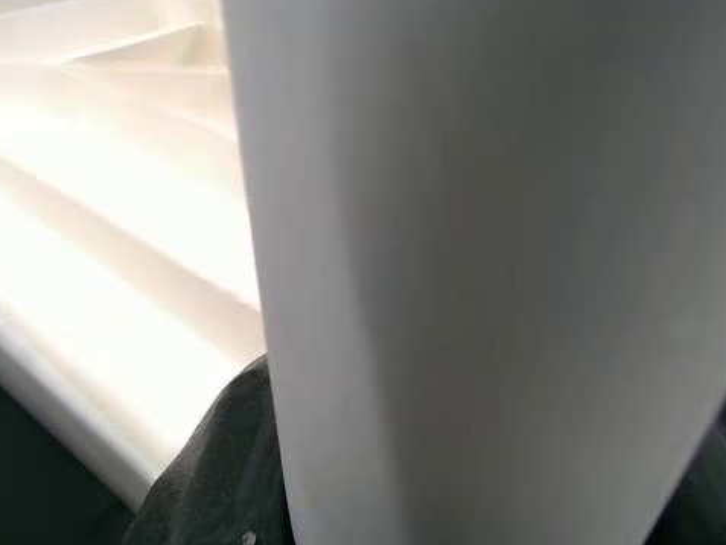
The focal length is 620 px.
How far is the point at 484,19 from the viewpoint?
46 mm

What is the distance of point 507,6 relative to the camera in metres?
0.045

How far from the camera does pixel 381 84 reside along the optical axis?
0.050m

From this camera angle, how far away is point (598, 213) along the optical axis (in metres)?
0.052

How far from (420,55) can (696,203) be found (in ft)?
0.091

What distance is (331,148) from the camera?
0.179ft

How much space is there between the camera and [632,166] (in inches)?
1.99

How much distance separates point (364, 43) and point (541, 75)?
14 mm

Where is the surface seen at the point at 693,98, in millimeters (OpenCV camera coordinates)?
(27, -14, 49)

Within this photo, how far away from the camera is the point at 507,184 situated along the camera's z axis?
51 millimetres

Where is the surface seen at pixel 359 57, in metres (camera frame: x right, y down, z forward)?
(0.000, -0.017, 0.049)

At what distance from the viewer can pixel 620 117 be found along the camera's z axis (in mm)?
49

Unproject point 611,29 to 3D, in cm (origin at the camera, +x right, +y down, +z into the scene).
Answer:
(1.8, -1.8, 4.5)

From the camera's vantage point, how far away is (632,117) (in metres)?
0.049

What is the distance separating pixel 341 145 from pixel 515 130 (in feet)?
0.049
